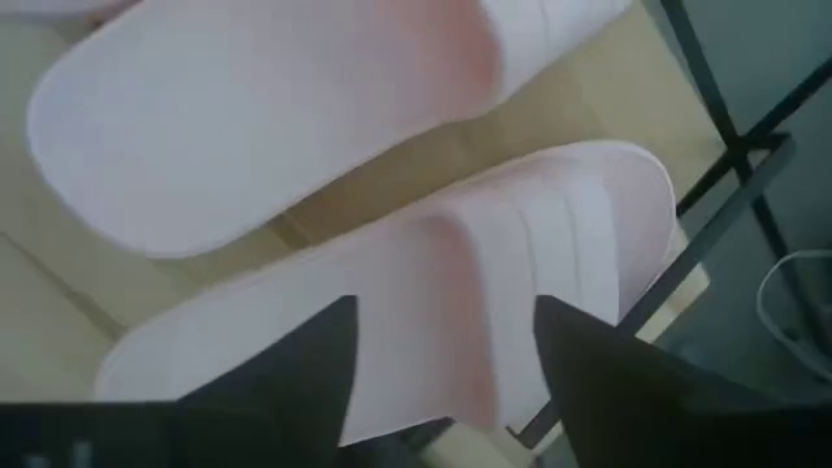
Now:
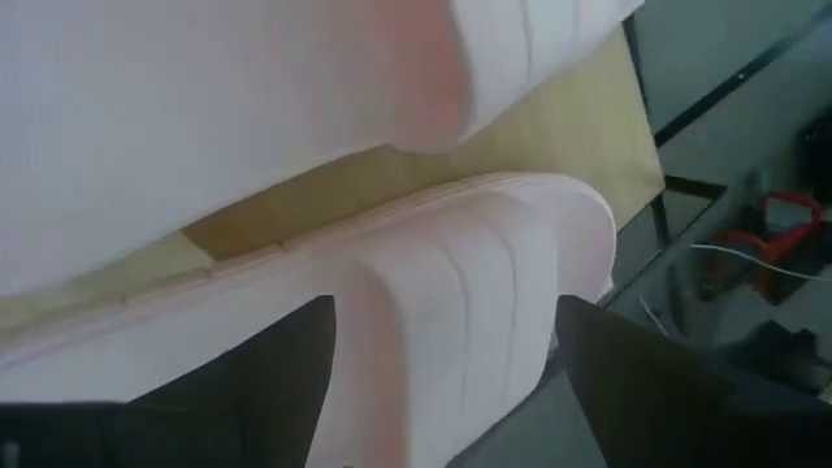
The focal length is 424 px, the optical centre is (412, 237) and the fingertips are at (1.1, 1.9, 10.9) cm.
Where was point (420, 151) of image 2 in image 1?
[466, 117]
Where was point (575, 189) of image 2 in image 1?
[622, 148]
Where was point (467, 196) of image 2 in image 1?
[523, 163]
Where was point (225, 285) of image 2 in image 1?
[331, 250]
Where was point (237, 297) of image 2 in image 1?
[340, 259]
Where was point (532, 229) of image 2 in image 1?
[582, 177]
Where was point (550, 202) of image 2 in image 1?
[598, 157]
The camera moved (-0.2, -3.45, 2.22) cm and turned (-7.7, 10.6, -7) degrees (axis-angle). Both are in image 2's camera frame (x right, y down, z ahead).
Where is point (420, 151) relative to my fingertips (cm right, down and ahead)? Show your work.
In image 1: (466, 117)
Lens distortion: small
Corrected for the turn = (466, 117) rotated by (7.7, -10.6, 7) degrees = (406, 57)
Shift in y = 57 - 151 = -94 px
Pixels from centre = 57 - 237 = -180 px
Depth = (focal length × move down - pixels from centre × move ahead) / shift = (424 × (-3.45) - (-180) × 2.22) / (-94) = (-1462.8 - (-399.6)) / (-94) = -1063.2 / (-94) = 11.3 cm
Right of the camera = (x - centre x) × depth / focal length = (420 - 412) × 11.3 / 424 = 0.2 cm
Down from the camera = (y - centre y) × depth / focal length = (151 - 237) × 11.3 / 424 = -2.3 cm
From the fingertips = (right, down, depth) - fingertips = (0.2, -2.3, 11.3) - (1.1, 1.9, 10.9) = (-0.9, -4.2, 0.4) cm
Between the fingers? no
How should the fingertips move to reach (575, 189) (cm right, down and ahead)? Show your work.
In image 1: (622, 148)
Lens distortion: small
Corrected for the turn = (622, 148) rotated by (7.7, -10.6, 7) degrees = (549, 116)
Shift in y = 116 - 189 = -73 px
Pixels from centre = 116 - 237 = -121 px
Depth = (focal length × move down - pixels from centre × move ahead) / shift = (424 × (-3.45) - (-121) × 2.22) / (-73) = (-1462.8 - (-268.62)) / (-73) = -1194.18 / (-73) = 16.4 cm
Right of the camera = (x - centre x) × depth / focal length = (575 - 412) × 16.4 / 424 = 6.3 cm
Down from the camera = (y - centre y) × depth / focal length = (189 - 237) × 16.4 / 424 = -1.9 cm
From the fingertips = (right, down, depth) - fingertips = (6.3, -1.9, 16.4) - (1.1, 1.9, 10.9) = (5.2, -3.8, 5.5) cm
Between the fingers? no
